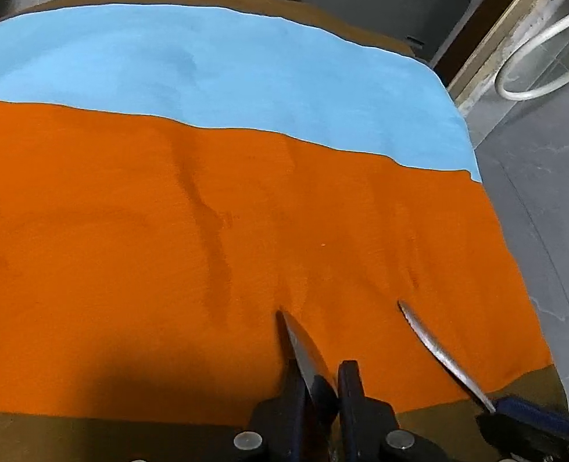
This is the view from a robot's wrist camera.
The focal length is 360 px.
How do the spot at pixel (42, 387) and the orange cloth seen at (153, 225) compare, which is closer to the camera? the spot at pixel (42, 387)
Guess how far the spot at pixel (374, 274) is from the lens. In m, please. around 0.173 metres
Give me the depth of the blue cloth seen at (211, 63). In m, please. around 0.224 metres
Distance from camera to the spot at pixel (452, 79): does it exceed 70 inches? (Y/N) N
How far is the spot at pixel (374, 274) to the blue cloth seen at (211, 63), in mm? around 175 millimetres
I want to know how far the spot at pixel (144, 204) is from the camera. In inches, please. around 5.9 inches
